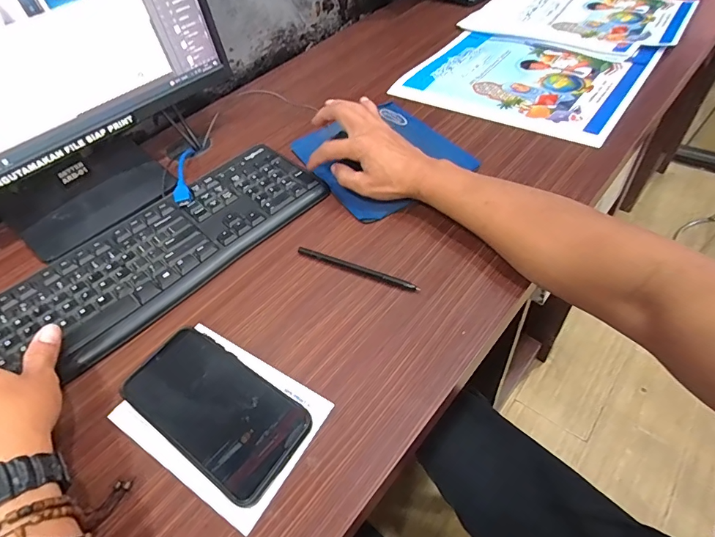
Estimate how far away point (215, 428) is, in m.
0.333
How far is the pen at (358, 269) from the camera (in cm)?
42.5
